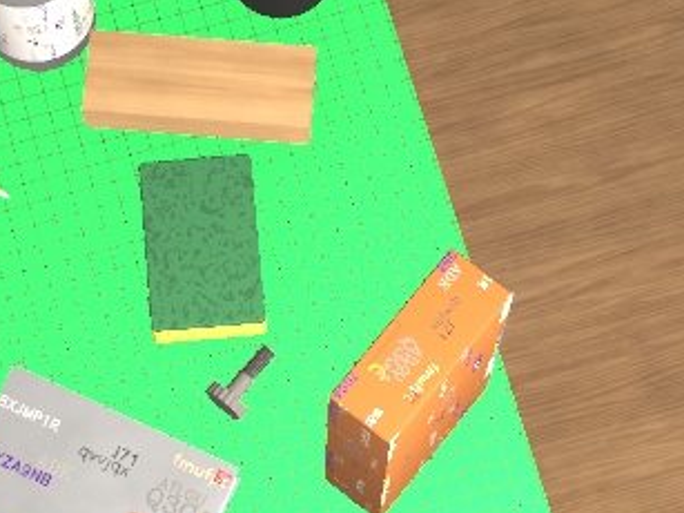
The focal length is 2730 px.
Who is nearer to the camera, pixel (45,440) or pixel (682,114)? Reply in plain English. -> Going with pixel (45,440).
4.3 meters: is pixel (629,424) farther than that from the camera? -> No
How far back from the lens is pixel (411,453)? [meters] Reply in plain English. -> That's 1.35 meters.
